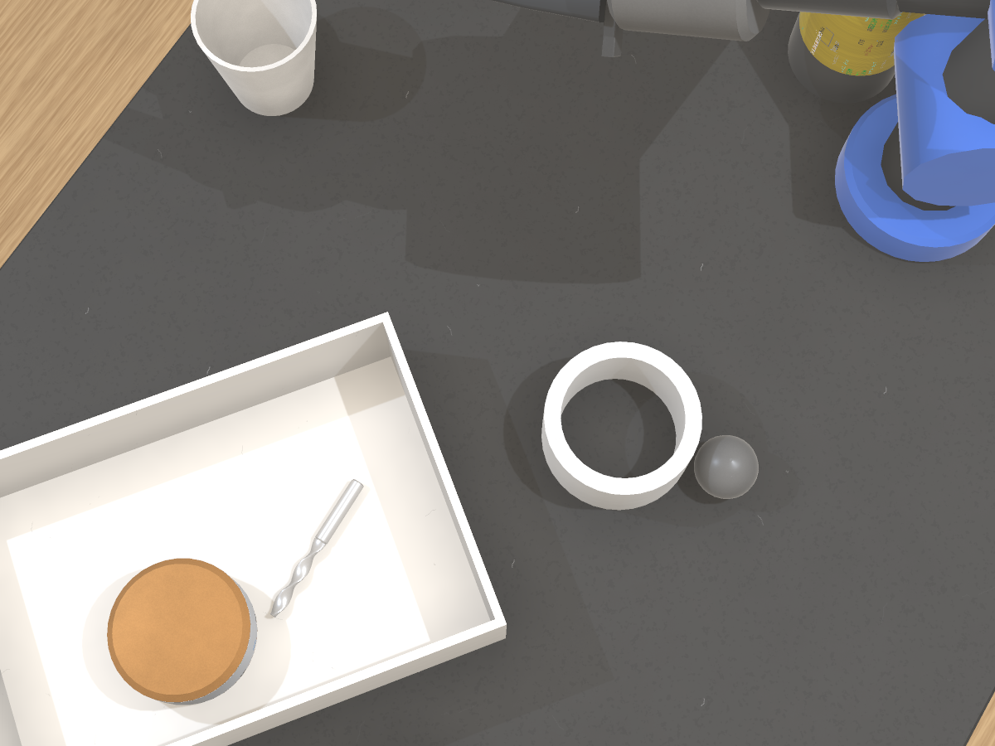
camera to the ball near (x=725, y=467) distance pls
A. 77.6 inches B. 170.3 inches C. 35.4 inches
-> C
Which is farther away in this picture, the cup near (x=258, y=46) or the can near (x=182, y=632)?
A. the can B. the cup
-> B
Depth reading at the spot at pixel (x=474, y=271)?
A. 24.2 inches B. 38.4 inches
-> B
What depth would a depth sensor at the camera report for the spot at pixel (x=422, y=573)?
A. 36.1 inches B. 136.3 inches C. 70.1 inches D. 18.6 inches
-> A
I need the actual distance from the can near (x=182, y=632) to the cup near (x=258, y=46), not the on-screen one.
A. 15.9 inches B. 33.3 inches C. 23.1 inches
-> A
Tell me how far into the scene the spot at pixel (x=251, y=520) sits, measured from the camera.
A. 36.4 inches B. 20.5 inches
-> A
